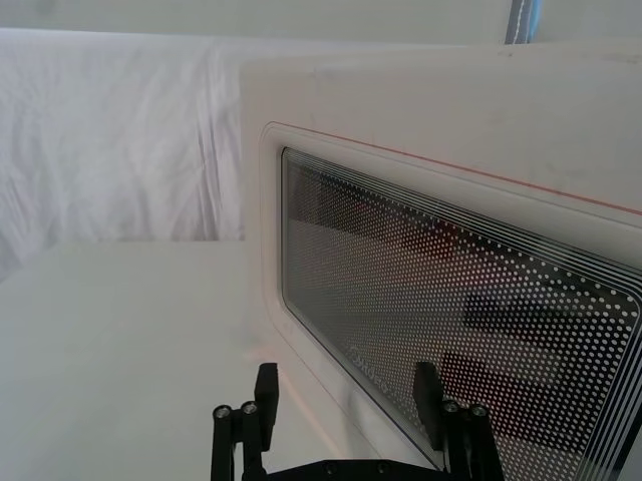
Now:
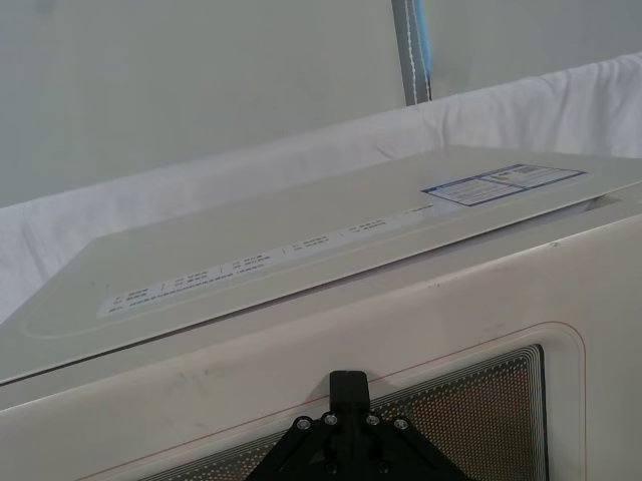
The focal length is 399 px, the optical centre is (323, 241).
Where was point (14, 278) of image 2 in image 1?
[188, 90]
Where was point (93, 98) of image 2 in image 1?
out of view
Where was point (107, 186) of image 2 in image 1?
[271, 41]
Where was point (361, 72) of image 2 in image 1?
[473, 22]
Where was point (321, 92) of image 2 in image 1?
[434, 30]
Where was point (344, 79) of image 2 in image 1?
[456, 24]
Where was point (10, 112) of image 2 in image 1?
out of view
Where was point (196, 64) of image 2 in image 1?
out of view
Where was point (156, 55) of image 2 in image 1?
out of view
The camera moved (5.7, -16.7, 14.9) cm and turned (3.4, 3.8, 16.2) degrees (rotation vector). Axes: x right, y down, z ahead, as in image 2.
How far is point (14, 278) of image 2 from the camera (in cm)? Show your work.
In image 1: (188, 90)
Lens distortion: small
Corrected for the turn = (188, 90) rotated by (-3.4, -3.8, -16.2) degrees = (127, 160)
Parallax in y = 160 − 278 = -118 px
Pixels from centre = 160 − 241 = -81 px
Depth = (focal length × move down − pixels from centre × move ahead) / parallax = (399 × (-16.7) − (-81) × 14.9) / (-118) = (-6663.3 − (-1206.9)) / (-118) = -5456.4 / (-118) = 46.2 cm
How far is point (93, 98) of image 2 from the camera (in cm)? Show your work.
In image 1: out of view, so can't triangulate
Depth ≈ 66.2 cm
